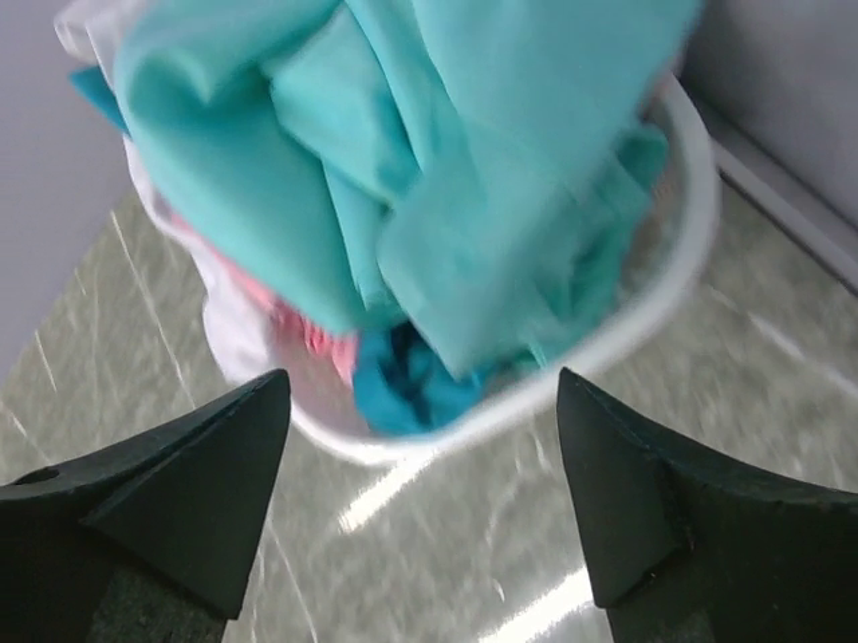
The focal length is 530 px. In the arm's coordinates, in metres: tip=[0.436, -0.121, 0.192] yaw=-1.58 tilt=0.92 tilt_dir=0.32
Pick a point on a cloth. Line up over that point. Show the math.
Cloth: at (406, 394)
Spot straight below the gripper: (483, 365)
Error right in the image ≈ -0.050 m
Error up in the image ≈ -0.020 m
Image right, in the arm's axes = (cos(yaw), sin(yaw)) = (cos(-1.58), sin(-1.58)) = (-0.009, -1.000)
Image up, in the arm's axes = (-sin(yaw), cos(yaw)) = (1.000, -0.009)
Move = error right × image right + error up × image up = -0.050 × (-0.009, -1.000) + (-0.020) × (1.000, -0.009) = (-0.020, 0.050) m
New position = tip + move = (0.436, -0.121) + (-0.020, 0.050) = (0.416, -0.071) m
Distance to move = √((-0.020)² + 0.050²) = 0.054 m
Lined up before the move (within 0.02 m)? 0.054 ≥ 0.02, so no
